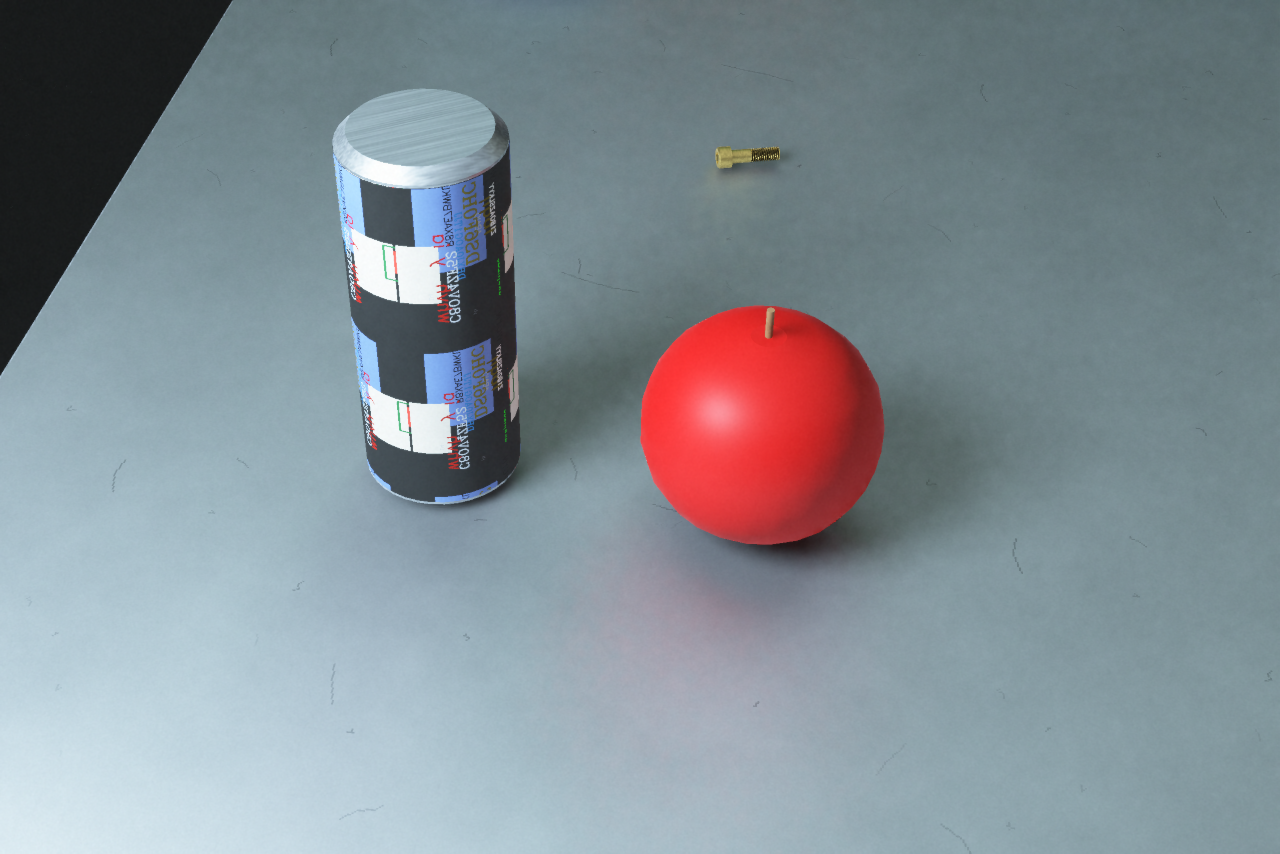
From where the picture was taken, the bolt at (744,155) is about 0.76 metres away.
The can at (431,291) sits 0.54 metres from the camera.
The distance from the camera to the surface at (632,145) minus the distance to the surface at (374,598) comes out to 0.21 metres.
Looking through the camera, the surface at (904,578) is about 0.58 metres away.
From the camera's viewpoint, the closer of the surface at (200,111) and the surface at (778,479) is the surface at (778,479).
